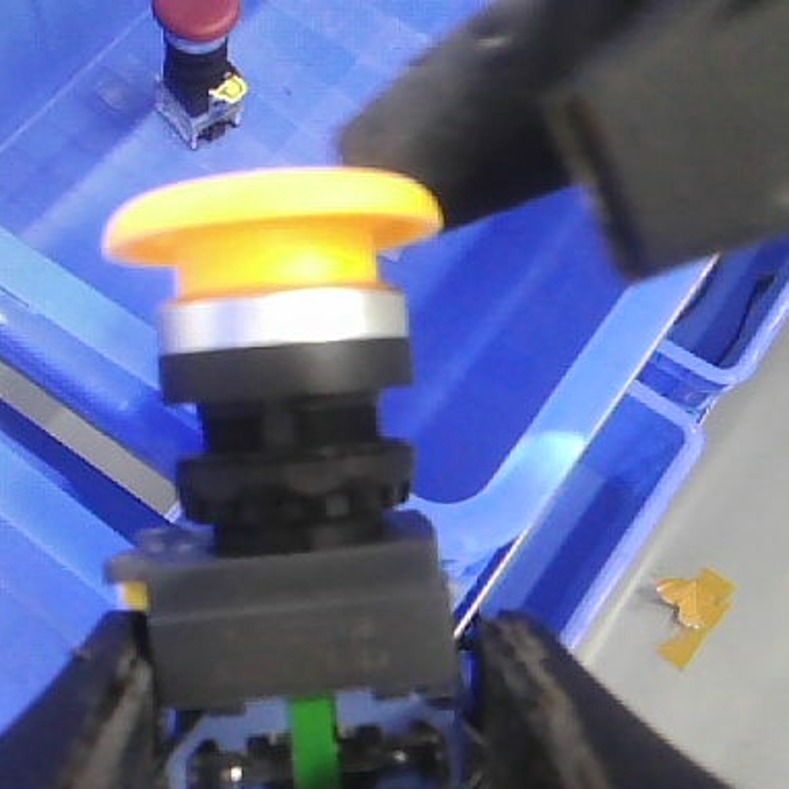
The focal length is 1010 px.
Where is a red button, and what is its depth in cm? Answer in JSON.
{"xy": [195, 52], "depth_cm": 49.9}
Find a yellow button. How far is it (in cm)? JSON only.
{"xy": [279, 393], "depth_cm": 11.2}
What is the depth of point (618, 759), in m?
0.089
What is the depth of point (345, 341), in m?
0.113
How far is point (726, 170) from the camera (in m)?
0.115
